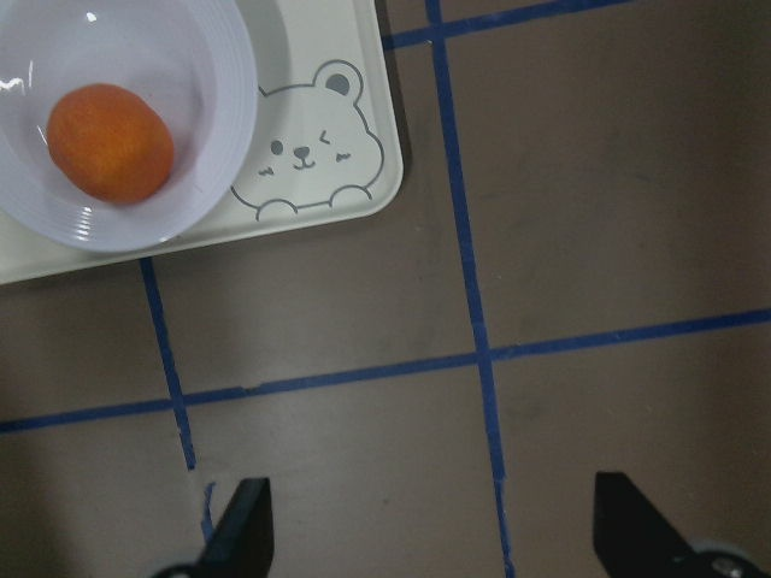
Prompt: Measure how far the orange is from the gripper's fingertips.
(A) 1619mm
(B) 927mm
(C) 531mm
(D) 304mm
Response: (D) 304mm

